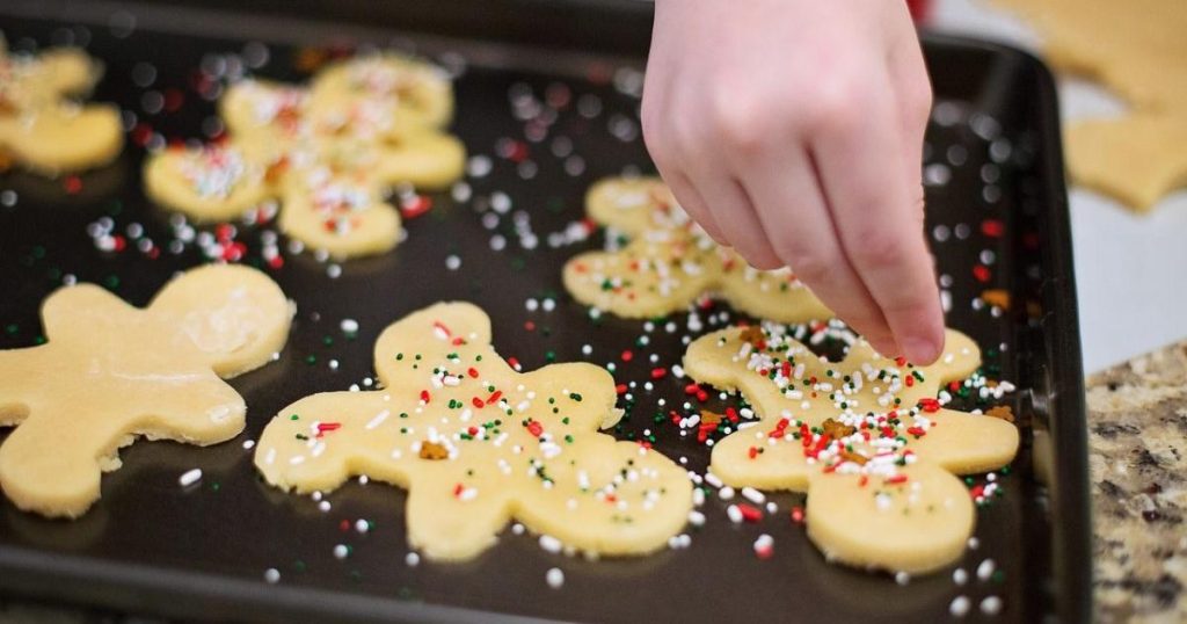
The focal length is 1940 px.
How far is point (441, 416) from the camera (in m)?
0.425
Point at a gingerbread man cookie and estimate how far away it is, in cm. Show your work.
Location: (483, 445)
Edge pixels: (288, 406), (690, 492)
Size in pixels = sqrt((690 - 288)^2 + (492 - 406)^2) = 411 px
Real size: about 8.8 cm
Distance = focal length * real size / size in pixels = 1940 * 8.8 / 411 = 41.5 cm
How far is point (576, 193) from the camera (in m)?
0.518
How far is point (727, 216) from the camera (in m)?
0.395
